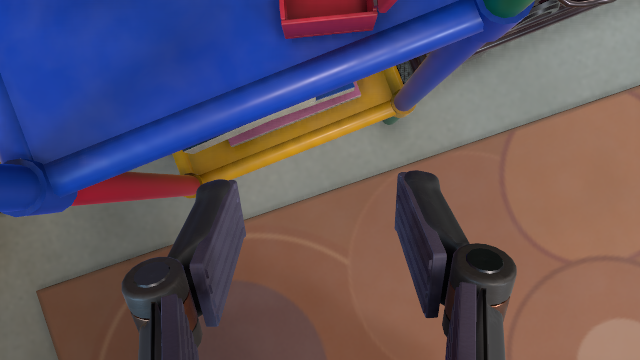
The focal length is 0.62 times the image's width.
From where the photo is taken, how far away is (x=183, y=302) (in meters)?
0.101

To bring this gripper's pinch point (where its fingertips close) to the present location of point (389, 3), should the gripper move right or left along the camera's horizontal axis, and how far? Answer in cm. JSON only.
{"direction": "right", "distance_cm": 3.9}

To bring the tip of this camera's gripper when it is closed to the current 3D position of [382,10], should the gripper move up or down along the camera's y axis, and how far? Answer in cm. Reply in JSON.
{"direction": "up", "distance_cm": 11.2}

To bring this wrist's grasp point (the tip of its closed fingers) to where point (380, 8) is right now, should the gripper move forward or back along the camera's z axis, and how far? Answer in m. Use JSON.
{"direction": "forward", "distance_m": 0.092}

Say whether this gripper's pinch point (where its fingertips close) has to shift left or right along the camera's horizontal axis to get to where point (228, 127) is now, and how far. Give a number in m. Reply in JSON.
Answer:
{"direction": "left", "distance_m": 0.059}

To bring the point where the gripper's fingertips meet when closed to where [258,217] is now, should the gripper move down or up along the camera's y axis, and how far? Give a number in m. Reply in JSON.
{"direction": "down", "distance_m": 0.050}

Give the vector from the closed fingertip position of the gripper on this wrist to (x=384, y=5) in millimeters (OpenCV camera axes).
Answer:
(36, -112, 87)

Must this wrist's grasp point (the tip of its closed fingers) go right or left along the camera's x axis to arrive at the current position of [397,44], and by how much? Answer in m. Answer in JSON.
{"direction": "right", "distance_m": 0.049}

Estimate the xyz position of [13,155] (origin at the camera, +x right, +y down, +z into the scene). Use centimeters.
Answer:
(-19.5, -1.6, 25.4)

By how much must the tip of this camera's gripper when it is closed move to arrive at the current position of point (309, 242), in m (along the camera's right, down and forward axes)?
(-0.018, 0.093, 0.556)

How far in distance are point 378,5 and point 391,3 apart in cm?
1.2

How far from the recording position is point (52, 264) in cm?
70.2

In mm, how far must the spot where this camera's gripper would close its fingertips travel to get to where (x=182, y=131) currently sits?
153

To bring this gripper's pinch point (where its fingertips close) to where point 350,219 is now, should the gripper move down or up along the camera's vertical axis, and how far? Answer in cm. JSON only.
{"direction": "down", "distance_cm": 5.4}

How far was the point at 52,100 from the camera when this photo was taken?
25.9 cm

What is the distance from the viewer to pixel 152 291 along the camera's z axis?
0.094m

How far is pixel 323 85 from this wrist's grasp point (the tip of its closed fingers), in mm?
142

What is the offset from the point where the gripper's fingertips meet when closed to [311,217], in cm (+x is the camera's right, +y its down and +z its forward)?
(-1.4, 5.0, 55.6)
